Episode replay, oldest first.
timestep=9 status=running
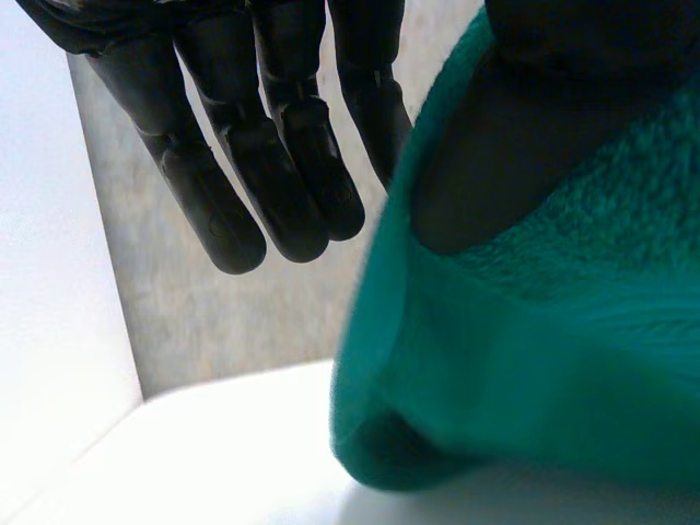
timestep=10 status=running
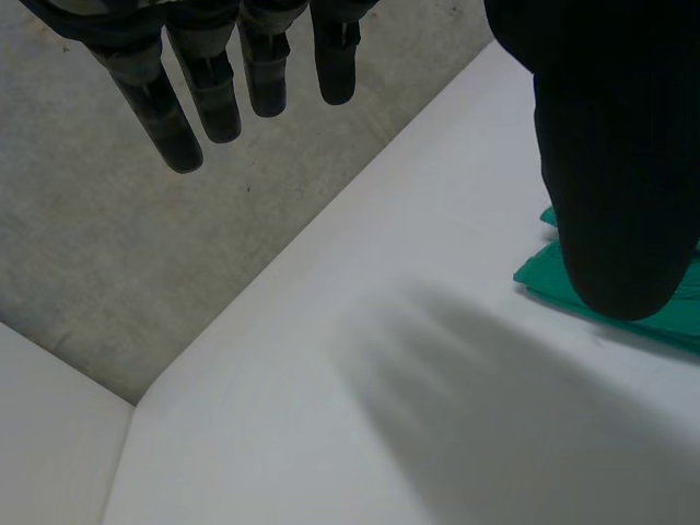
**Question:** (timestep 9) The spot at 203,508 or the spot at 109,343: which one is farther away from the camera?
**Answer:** The spot at 109,343, by depth.

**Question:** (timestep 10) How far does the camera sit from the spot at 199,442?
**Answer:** 41.1 cm, roughly.

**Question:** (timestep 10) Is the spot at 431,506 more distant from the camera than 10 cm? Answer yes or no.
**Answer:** Yes

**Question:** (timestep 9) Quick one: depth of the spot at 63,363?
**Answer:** The depth is 43.0 cm.

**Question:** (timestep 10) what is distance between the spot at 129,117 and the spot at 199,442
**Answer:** Straight line: 42.3 cm.

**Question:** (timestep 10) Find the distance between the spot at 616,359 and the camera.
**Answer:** The depth is 19.5 cm.

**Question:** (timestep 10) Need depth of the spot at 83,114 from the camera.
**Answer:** 54.7 cm, roughly.

